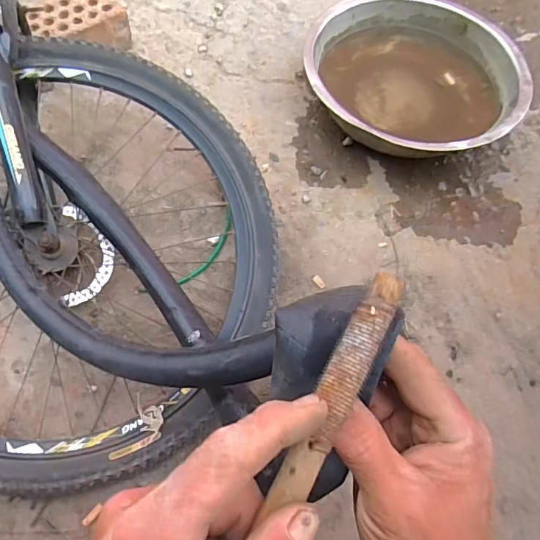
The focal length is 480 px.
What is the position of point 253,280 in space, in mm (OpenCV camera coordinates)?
(-26, 15, 709)

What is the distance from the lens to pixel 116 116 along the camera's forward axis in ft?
2.914

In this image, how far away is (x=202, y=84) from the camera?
946mm

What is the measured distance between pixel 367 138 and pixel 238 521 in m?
0.756

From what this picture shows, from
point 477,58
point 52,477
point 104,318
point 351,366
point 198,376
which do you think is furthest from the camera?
point 477,58

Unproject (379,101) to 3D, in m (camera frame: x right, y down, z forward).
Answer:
(0.201, -0.313, 0.912)

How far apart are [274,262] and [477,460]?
19.56 inches

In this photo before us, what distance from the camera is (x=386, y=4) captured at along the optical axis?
0.954 metres

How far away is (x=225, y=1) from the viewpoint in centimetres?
106.3

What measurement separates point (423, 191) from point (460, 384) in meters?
0.337

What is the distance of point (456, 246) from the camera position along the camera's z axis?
0.829 m

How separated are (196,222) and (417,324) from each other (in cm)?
39.1

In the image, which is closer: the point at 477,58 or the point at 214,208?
the point at 214,208

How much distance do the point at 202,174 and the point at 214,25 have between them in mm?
401

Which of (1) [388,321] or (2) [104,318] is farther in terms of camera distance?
(2) [104,318]

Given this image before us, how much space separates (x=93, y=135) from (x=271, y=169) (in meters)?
0.341

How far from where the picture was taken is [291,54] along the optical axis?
1.000m

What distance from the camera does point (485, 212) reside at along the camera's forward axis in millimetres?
859

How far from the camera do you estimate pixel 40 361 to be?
0.688m

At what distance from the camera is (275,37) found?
3.340 ft

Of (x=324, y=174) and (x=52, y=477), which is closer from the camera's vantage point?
(x=52, y=477)

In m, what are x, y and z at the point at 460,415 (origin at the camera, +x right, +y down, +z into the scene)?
(0.092, 0.071, 0.242)

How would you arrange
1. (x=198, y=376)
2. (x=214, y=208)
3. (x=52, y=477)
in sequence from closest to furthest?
(x=198, y=376)
(x=52, y=477)
(x=214, y=208)
